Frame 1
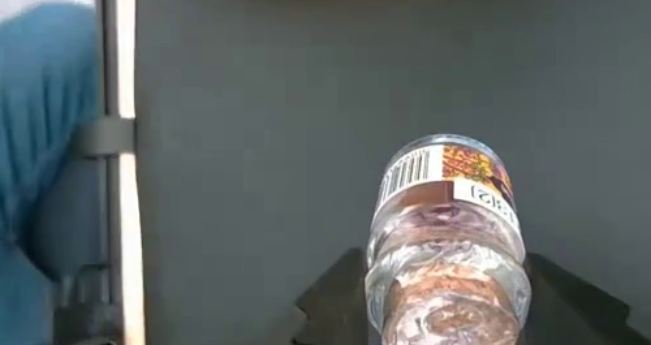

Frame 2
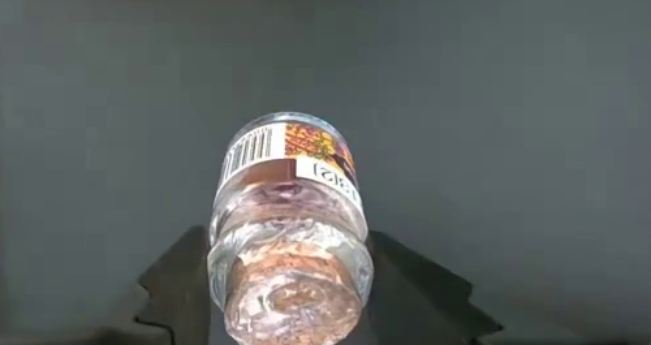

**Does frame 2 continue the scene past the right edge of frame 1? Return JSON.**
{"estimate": "yes"}

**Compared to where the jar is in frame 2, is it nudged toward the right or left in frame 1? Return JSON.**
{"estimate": "right"}

